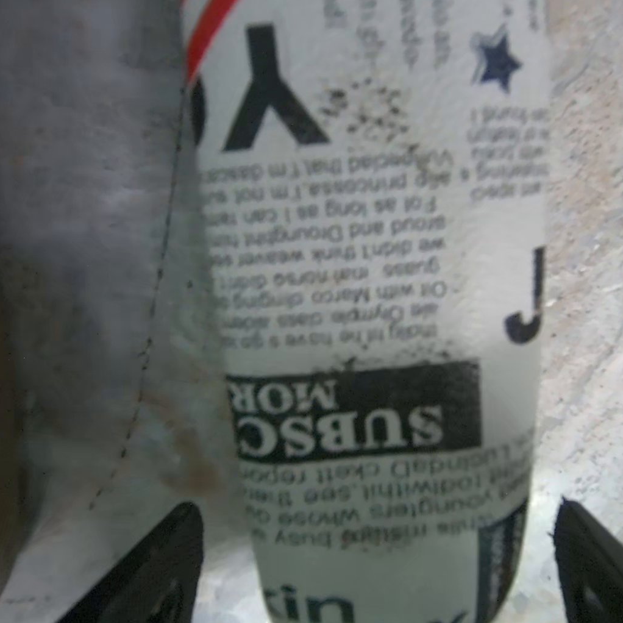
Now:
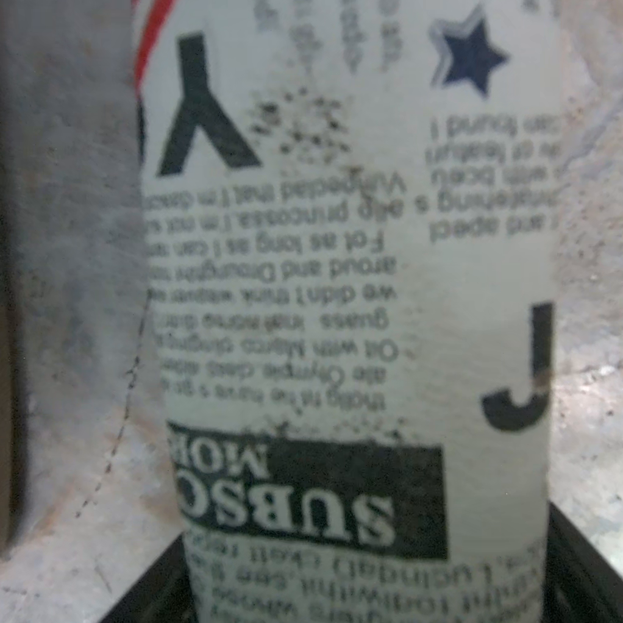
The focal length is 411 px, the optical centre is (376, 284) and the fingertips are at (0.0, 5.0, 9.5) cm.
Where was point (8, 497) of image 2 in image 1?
[17, 500]
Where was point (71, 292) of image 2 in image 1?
[71, 279]
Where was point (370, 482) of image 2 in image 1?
[424, 395]
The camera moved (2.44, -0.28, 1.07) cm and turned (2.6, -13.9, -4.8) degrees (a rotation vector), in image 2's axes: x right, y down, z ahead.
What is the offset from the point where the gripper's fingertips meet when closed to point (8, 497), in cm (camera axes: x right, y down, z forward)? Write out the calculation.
In image 1: (17, 500)
Lens distortion: small
Corrected for the turn = (17, 500) rotated by (-2.6, 13.9, 4.8) degrees = (145, 464)
Shift in x = 145 - 8 = 137 px
Pixels from centre = 145 - 376 = -231 px
Depth = (focal length × move right - pixels from centre × move ahead) / shift = (411 × 2.44 - (-231) × 1.07) / 137 = (1002.84 - (-247.17)) / 137 = 1250.01 / 137 = 9.1 cm
Right of the camera ≈ -8.2 cm
Down from the camera ≈ 4.4 cm
Offset = (right, down, depth) - fingertips = (-8.2, 4.4, 9.1) - (0.0, 5.0, 9.5) = (-8.2, -0.6, -0.4) cm
Between the fingers? no
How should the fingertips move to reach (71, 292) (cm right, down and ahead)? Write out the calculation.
In image 1: (71, 279)
Lens distortion: small
Corrected for the turn = (71, 279) rotated by (-2.6, 13.9, 4.8) degrees = (205, 279)
Shift in x = 205 - 71 = 134 px
Pixels from centre = 205 - 376 = -171 px
Depth = (focal length × move right - pixels from centre × move ahead) / shift = (411 × 2.44 - (-171) × 1.07) / 134 = (1002.84 - (-182.97)) / 134 = 1185.81 / 134 = 8.8 cm
Right of the camera = (x - centre x) × depth / focal length = (71 - 376) × 8.8 / 411 = -6.5 cm
Down from the camera = (y - centre y) × depth / focal length = (292 - 284) × 8.8 / 411 = 0.2 cm
Offset = (right, down, depth) - fingertips = (-6.5, 0.2, 8.8) - (0.0, 5.0, 9.5) = (-6.5, -4.8, -0.7) cm
Between the fingers? no
